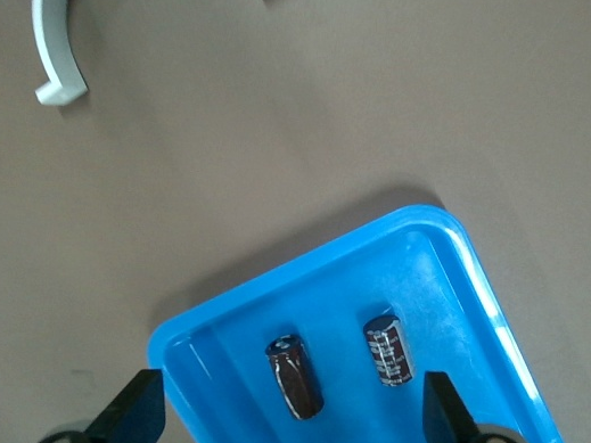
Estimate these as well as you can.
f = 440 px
- Should a helper move the white curved bracket near x=46, y=1 left or right, as seen here, to put it in line with the gripper?
- right
- Which horizontal direction does the white curved bracket near x=46, y=1 take toward the shallow bright blue plastic tray near x=410, y=262 in this image, right or left?
- right
- which way does the dark brown cylindrical capacitor near x=286, y=353 need to move to get to the shallow bright blue plastic tray near x=410, y=262? left or right?
- right
- If someone slid the white curved bracket near x=46, y=1 over to the dark brown cylindrical capacitor near x=286, y=353, would it travel up or down in the frame?
- down
- in the photo, does the white curved bracket near x=46, y=1 have to go down or up to get to the shallow bright blue plastic tray near x=410, y=262?
- down
